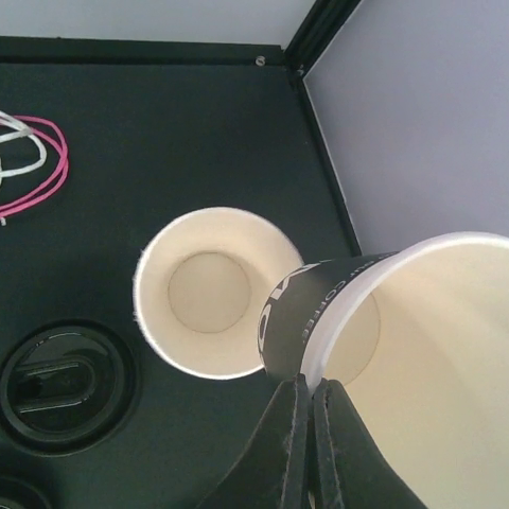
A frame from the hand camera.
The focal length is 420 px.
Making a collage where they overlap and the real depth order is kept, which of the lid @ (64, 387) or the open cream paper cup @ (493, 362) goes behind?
the lid
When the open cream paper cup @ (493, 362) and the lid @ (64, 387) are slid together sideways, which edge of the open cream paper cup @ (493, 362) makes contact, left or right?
left
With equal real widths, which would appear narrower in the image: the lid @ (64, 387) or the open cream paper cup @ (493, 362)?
the lid
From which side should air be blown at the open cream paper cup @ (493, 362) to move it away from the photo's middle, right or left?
left
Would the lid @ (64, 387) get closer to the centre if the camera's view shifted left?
yes
